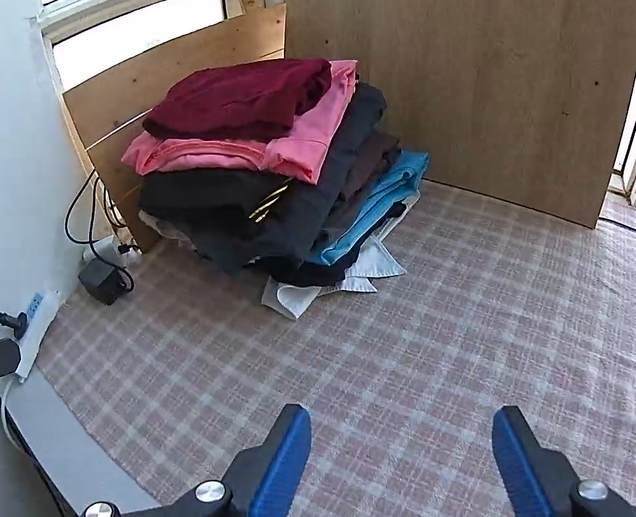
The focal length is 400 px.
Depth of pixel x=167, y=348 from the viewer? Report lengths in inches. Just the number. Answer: 16.8
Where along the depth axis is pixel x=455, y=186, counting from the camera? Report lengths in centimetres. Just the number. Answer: 58.5
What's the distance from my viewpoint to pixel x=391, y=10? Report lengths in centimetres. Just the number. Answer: 50.8
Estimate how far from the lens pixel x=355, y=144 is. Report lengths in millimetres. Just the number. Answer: 473
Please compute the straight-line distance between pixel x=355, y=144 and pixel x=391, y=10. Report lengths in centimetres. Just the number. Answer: 23.6
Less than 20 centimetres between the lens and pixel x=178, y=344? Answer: no
